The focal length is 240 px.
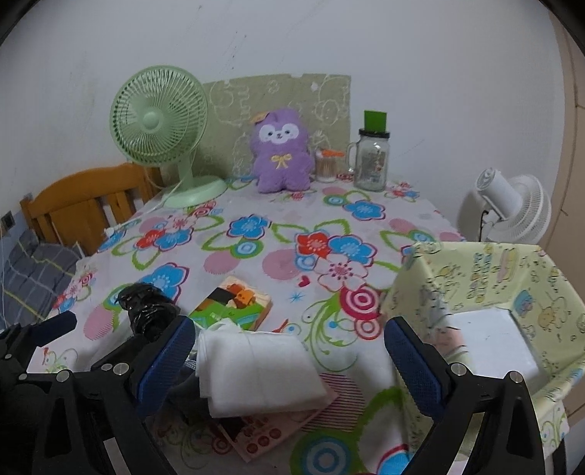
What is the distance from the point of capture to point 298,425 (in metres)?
0.133

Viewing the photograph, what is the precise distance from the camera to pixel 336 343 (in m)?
0.205

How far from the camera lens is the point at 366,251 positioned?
326 millimetres

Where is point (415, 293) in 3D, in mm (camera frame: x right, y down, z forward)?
(87, 39, 148)

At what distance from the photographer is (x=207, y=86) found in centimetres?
50.8

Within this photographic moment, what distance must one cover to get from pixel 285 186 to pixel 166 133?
280mm

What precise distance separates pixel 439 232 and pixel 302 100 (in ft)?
1.481

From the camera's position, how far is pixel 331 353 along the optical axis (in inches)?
7.69

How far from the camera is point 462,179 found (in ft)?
2.065

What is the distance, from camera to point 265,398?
0.421ft

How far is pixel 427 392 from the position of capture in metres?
0.060

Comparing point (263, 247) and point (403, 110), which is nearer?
point (263, 247)

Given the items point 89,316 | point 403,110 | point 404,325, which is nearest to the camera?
point 404,325

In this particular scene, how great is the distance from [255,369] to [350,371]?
0.088 metres

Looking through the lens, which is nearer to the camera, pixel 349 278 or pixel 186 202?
pixel 349 278

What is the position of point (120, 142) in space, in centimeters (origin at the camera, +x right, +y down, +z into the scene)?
(-35.8, -20.6, 37.0)

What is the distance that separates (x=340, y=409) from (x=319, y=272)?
6.80 inches

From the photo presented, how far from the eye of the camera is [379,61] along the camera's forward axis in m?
0.468

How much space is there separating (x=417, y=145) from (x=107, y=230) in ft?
2.712

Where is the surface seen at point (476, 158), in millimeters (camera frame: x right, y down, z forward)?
(614, -277, 582)

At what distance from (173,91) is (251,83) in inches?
9.62

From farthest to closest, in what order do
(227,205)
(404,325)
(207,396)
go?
1. (227,205)
2. (207,396)
3. (404,325)

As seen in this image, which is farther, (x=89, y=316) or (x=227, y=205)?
(x=227, y=205)
